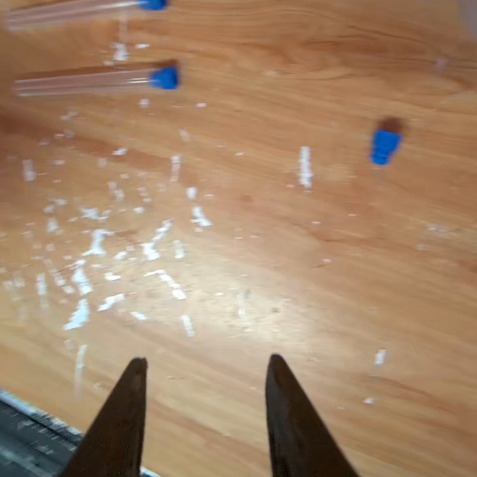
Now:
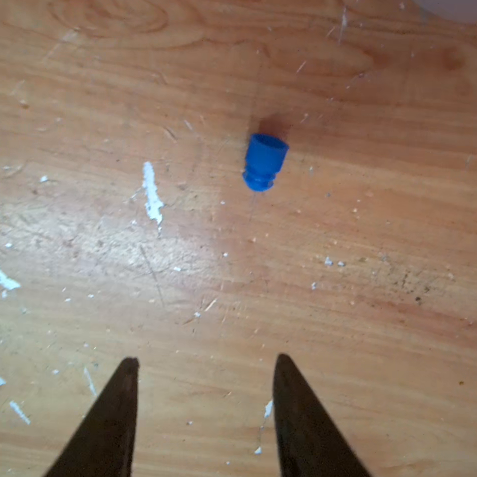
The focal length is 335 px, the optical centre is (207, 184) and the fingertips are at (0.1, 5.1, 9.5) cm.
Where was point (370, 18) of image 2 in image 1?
[460, 60]
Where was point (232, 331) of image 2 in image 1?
[353, 279]
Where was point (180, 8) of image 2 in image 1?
[335, 57]
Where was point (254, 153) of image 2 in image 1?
[377, 143]
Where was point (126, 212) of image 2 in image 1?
[286, 179]
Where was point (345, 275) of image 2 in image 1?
[447, 241]
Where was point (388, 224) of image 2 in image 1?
out of view
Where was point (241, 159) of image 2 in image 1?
[368, 147]
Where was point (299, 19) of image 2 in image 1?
[409, 62]
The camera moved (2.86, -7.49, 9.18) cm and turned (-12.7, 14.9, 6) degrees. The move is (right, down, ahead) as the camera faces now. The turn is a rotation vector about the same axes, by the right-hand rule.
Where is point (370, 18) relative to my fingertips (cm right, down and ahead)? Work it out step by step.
Same point in image 1: (460, 60)
Lens distortion: small, but non-square pixels can throw off triangulation
Estimated depth ≈ 13.1 cm
Right of the camera ≈ 6.4 cm
Down from the camera ≈ -6.0 cm
Offset = (right, down, depth) - fingertips = (6.4, -6.0, 13.1) - (0.1, 5.1, 9.5) = (6.3, -11.1, 3.6) cm
Between the fingers? no
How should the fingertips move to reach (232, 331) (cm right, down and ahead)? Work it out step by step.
Same point in image 1: (353, 279)
Lens distortion: small
Without the rotation = (353, 279) rotated by (12.7, -14.9, -6) degrees = (259, 188)
Disparity in y = 188 - 331 = -143 px
Pixels from centre = 188 - 184 = 4 px
Depth = (focal length * move down - pixels from centre * move ahead) / disparity = (335 * (-7.49) - 4 * 9.18) / (-143) = (-2509.15 - 36.72) / (-143) = -2545.87 / (-143) = 17.8 cm
Right of the camera ≈ 1.3 cm
Down from the camera ≈ 7.3 cm
Offset = (right, down, depth) - fingertips = (1.3, 7.3, 17.8) - (0.1, 5.1, 9.5) = (1.2, 2.2, 8.3) cm
Between the fingers? no
